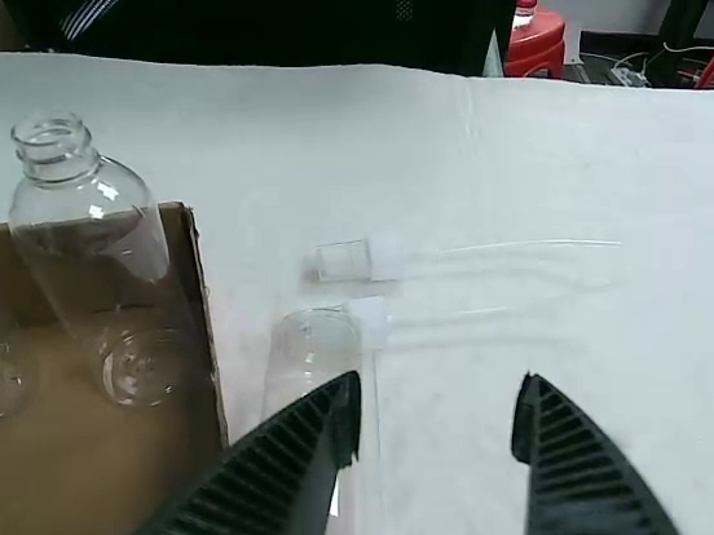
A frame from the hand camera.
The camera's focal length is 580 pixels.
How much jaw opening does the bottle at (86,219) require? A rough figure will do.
Around 4 centimeters.

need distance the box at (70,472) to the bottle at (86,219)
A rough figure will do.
Around 10 centimeters.

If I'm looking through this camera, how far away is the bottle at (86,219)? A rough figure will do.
Around 16 centimeters.

